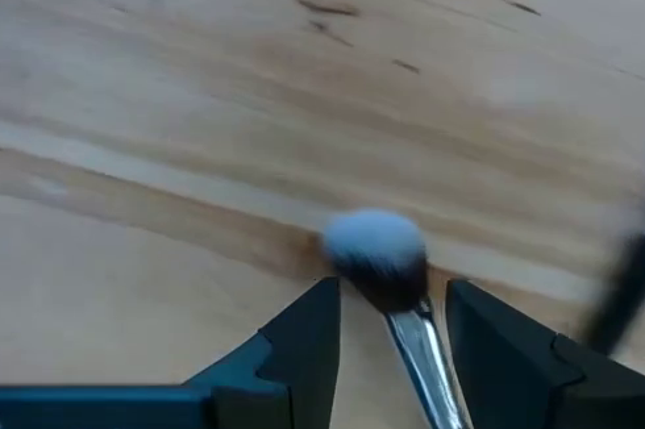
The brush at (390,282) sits 1.2 centimetres from the gripper's fingertips.
